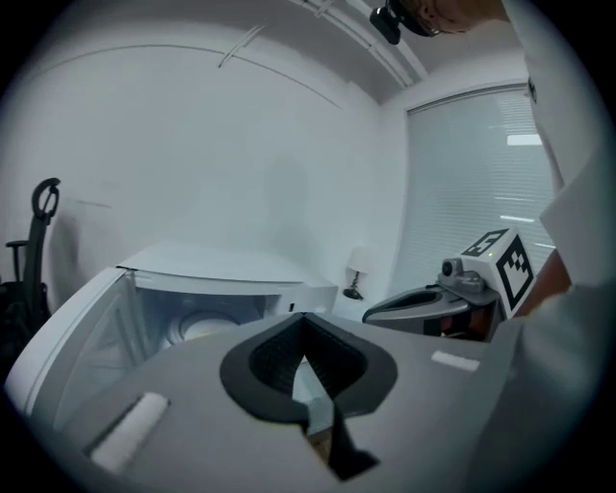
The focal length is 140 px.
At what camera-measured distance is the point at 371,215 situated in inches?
41.76

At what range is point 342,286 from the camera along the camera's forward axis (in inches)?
40.86

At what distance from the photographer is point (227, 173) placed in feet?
1.874

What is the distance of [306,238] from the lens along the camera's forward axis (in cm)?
82.8

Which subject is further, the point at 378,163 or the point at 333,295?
the point at 378,163

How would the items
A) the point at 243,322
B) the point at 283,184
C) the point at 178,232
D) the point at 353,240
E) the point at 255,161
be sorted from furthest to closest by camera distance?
1. the point at 353,240
2. the point at 283,184
3. the point at 255,161
4. the point at 178,232
5. the point at 243,322

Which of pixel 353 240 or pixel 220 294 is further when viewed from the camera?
pixel 353 240

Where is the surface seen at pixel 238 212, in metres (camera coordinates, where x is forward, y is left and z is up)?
(0.627, 0.319, 0.151)

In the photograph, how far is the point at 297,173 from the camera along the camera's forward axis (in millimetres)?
734

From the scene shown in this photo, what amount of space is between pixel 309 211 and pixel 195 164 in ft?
2.001

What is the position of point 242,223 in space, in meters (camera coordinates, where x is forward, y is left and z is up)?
(0.644, 0.305, 0.099)

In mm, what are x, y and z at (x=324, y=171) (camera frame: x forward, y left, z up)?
(809, -106, 437)

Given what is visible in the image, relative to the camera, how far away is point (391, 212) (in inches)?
36.37

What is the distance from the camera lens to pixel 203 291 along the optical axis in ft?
0.697

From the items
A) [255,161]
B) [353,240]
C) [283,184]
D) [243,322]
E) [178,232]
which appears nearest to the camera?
[243,322]

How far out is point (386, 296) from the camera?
0.870 m

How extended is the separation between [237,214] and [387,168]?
1.107m

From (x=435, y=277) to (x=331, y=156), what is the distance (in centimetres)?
94.1

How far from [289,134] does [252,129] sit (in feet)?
0.640

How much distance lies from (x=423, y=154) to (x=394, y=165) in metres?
0.227

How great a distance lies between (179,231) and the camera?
510 millimetres

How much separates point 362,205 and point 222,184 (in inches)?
35.10
